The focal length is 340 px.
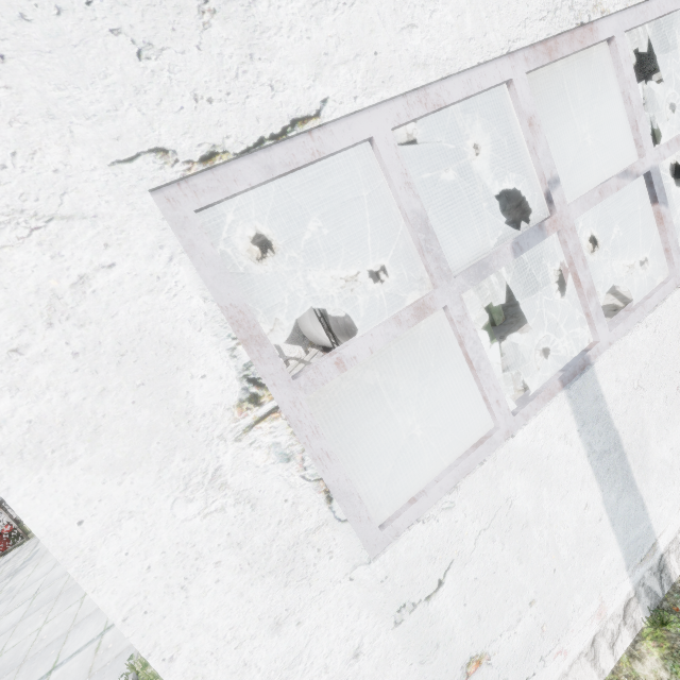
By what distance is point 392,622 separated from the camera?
2258 mm

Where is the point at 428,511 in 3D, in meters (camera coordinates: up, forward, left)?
(-1.19, 2.35, -0.61)

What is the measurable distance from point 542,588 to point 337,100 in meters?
3.89

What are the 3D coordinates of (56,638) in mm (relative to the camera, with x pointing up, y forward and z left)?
(-6660, 7598, 6327)

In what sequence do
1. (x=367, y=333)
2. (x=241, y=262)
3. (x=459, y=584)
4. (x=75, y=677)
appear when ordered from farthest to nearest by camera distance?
(x=241, y=262), (x=75, y=677), (x=459, y=584), (x=367, y=333)

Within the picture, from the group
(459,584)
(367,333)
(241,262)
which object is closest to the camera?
(367,333)

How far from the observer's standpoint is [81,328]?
1.56m

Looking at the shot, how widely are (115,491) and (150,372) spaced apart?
23.2 inches

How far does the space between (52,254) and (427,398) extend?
860 cm

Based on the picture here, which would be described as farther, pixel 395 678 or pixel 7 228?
pixel 395 678

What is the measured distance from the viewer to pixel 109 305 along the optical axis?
1.60 metres

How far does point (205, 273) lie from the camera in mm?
1781

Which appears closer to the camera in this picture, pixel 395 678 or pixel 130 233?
pixel 130 233

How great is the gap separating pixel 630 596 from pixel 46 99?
5642mm

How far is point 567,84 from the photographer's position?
67.2ft

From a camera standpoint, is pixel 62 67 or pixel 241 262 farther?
pixel 241 262

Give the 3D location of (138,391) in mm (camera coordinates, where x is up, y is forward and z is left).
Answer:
(-251, 1658, 982)

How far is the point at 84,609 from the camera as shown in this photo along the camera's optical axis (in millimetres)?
8062

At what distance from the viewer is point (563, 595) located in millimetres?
2887

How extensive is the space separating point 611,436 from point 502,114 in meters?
21.3

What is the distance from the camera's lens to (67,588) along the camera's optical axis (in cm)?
937

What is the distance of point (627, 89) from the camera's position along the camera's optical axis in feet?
9.83

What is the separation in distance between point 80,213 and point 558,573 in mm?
4143
